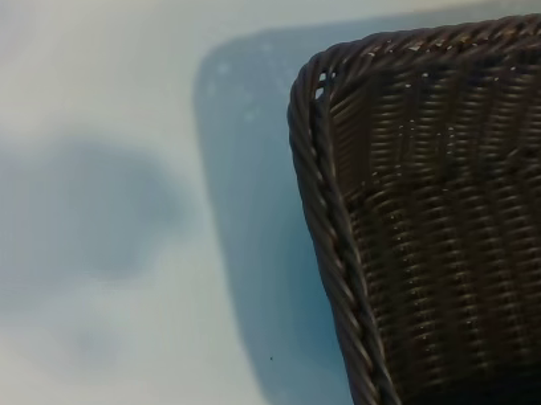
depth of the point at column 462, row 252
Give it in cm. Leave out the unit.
34.1
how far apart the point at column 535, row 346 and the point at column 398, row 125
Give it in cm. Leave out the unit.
13.0
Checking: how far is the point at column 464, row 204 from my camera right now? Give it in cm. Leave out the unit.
34.9
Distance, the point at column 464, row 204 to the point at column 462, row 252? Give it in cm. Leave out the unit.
2.5
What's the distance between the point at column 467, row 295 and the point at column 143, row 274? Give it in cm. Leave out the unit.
15.8
